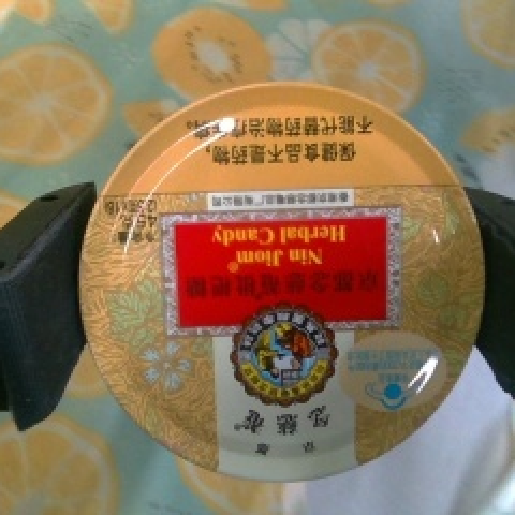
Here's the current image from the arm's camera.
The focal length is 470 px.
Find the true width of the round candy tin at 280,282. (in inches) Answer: Approximately 2.7 inches.
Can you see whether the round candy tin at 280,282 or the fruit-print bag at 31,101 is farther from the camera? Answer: The fruit-print bag.
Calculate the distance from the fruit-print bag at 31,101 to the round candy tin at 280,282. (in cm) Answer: Approximately 14.1 centimeters.
